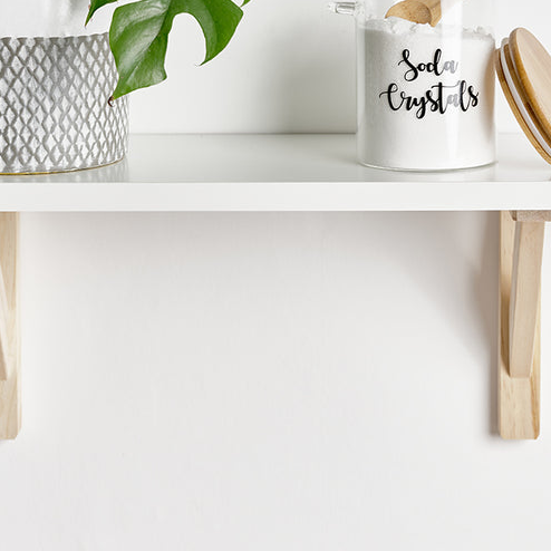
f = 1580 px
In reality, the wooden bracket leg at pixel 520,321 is 3.0 cm wide.
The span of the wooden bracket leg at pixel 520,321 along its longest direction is 17.8 cm.
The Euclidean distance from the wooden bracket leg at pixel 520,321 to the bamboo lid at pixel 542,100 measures 20.8 cm.
